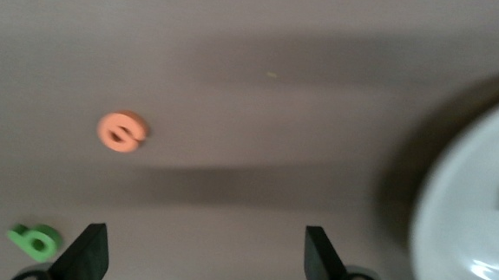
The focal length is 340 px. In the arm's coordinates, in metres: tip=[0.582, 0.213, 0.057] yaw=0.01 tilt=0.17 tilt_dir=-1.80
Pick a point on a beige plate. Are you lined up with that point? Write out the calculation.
Beige plate: pixel (463, 224)
Where the gripper would land: (218, 174)
Gap right in the picture ≈ 0.165 m
Gap up in the picture ≈ -0.034 m
Picture right, in the arm's axes = (cos(yaw), sin(yaw)) = (cos(0.01), sin(0.01)) = (1.000, 0.010)
Picture up, in the arm's axes = (-sin(yaw), cos(yaw)) = (-0.010, 1.000)
Move = gap right · picture right + gap up · picture up = 0.165 · (1.000, 0.010) + (-0.034) · (-0.010, 1.000) = (0.165, -0.032) m
New position = tip + move = (0.582, 0.213) + (0.165, -0.032) = (0.747, 0.181) m
Length of the move = √(0.165² + (-0.032)²) = 0.168 m
Lined up (within 0.02 m)? 0.168 ≥ 0.02, so no
